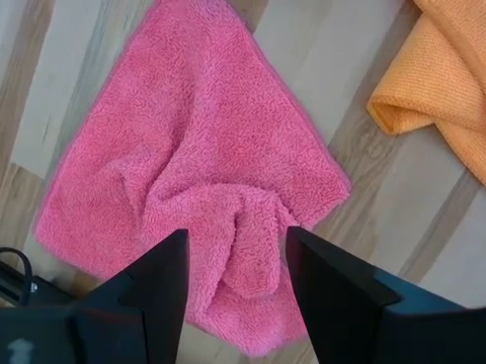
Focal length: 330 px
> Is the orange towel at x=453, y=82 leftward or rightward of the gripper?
I'd say right.
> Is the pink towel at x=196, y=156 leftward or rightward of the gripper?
I'd say left.
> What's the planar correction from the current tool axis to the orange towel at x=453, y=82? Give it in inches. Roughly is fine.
It's 6 in right and 2 in up in the gripper's frame.
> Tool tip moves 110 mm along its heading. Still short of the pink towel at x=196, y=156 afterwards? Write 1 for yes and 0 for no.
1
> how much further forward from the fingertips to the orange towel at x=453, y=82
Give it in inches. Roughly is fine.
Estimated 5 in.
